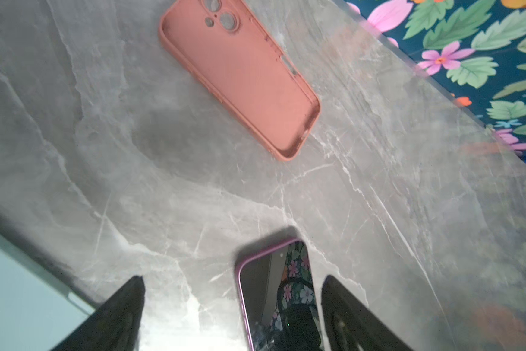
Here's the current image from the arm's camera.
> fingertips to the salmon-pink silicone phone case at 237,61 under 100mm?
no
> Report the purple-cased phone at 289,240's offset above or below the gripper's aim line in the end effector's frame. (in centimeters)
down by 4.4cm
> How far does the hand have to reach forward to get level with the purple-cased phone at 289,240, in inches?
2.9in
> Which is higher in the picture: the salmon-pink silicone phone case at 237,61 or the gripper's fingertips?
the salmon-pink silicone phone case at 237,61
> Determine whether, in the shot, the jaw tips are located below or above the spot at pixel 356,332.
above
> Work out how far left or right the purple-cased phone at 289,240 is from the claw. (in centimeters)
right by 5.0cm
